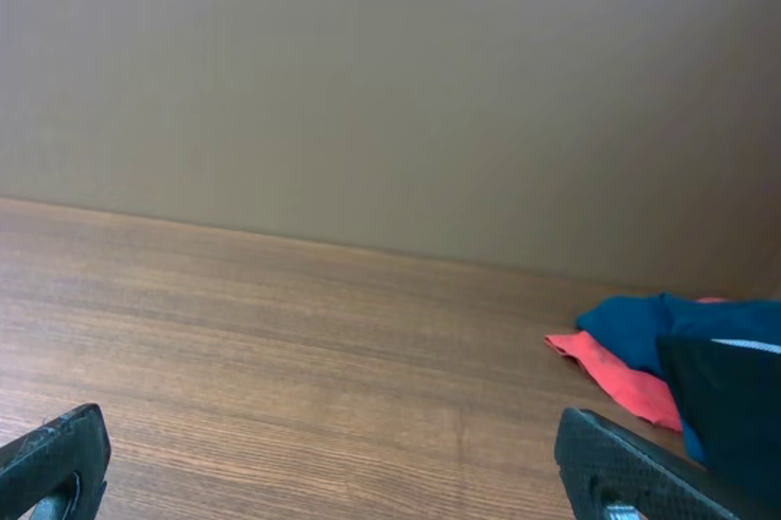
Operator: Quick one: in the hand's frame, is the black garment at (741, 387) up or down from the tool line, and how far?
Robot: 0.161 meters down
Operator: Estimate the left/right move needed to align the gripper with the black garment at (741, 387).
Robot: 0.296 meters to the right
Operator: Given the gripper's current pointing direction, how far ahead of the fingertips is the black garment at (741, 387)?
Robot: 0.206 meters
